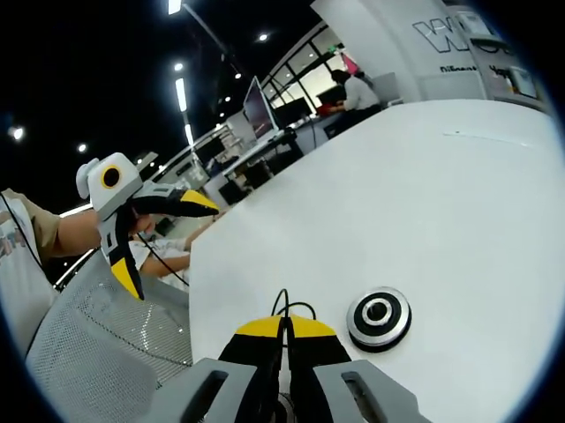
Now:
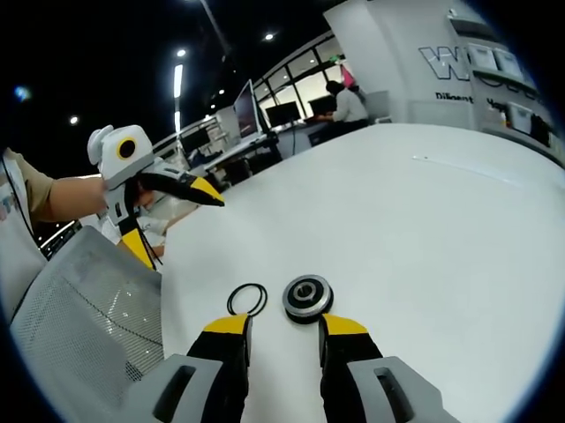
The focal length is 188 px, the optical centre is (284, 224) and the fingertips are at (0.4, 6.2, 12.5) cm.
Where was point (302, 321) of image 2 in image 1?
[371, 349]
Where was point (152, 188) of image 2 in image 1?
[147, 211]
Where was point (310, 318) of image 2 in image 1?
[382, 347]
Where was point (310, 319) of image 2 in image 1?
[382, 348]
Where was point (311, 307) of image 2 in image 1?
[386, 333]
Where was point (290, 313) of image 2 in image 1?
[358, 340]
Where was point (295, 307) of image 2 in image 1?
[364, 334]
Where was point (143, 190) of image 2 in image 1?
[139, 216]
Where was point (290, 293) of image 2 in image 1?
[357, 315]
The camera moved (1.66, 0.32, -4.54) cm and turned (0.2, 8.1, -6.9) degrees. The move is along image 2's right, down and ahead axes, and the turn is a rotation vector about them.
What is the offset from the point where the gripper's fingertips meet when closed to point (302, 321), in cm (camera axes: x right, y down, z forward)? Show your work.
In image 1: (371, 349)
Lens distortion: too large to triangulate
Depth by eye ~ 13.9 cm
Right of the camera ~ 1.4 cm
Down from the camera ~ 8.0 cm
From the fingertips = (right, down, depth) - fingertips = (1.4, 8.0, 13.9) - (0.4, 6.2, 12.5) = (1.0, 1.8, 1.4) cm
Would the fingertips close on that exact spot? no
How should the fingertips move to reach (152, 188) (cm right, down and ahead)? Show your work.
In image 1: (147, 211)
Lens distortion: too large to triangulate
Depth by eye ~ 20.1 cm
Right of the camera ~ -17.6 cm
Down from the camera ~ -4.8 cm
From the fingertips = (right, down, depth) - fingertips = (-17.6, -4.8, 20.1) - (0.4, 6.2, 12.5) = (-18.0, -11.0, 7.6) cm
Would the fingertips close on that exact spot? no
